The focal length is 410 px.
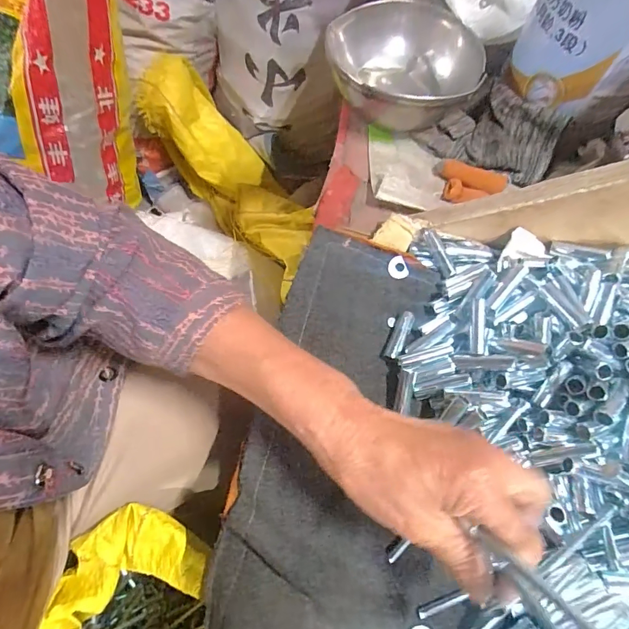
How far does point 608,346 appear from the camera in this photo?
0.29 meters

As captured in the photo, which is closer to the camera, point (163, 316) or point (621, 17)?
point (163, 316)

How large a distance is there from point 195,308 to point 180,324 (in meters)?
0.01

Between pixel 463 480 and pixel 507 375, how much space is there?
12.0cm

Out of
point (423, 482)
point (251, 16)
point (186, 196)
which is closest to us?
point (423, 482)

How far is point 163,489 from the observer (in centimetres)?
36.4

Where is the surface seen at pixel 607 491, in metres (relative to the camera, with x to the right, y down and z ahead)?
(0.194, 0.118, 0.268)

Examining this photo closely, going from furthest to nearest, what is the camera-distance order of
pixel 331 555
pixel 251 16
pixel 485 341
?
pixel 251 16
pixel 485 341
pixel 331 555

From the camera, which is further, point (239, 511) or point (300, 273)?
point (300, 273)

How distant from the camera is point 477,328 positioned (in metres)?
0.32

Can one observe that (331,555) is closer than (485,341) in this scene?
Yes

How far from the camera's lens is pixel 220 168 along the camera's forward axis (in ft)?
2.83

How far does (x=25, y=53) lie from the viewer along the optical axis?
554 millimetres

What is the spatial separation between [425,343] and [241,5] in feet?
2.41

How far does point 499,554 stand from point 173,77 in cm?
85.3

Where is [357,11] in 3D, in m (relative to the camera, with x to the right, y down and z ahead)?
(0.044, -0.309, 0.430)

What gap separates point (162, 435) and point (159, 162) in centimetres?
74.0

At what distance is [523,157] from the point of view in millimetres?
415

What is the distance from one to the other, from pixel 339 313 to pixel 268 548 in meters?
0.17

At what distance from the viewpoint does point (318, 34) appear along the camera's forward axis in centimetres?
74.6

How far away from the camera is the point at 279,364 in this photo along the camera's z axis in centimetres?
23.9

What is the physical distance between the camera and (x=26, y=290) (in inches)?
8.64

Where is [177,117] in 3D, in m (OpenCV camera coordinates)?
(-0.244, -0.351, 0.749)
